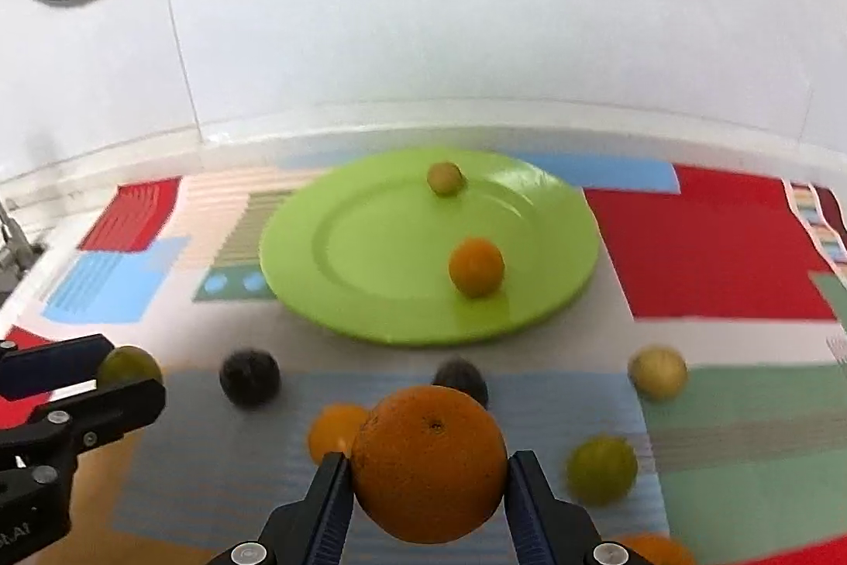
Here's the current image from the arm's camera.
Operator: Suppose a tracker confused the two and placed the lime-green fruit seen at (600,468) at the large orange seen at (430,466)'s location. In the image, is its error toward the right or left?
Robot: Left
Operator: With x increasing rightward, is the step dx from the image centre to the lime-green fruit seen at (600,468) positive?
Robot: Yes
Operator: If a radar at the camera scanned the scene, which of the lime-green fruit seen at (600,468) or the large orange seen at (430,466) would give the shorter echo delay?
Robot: The large orange
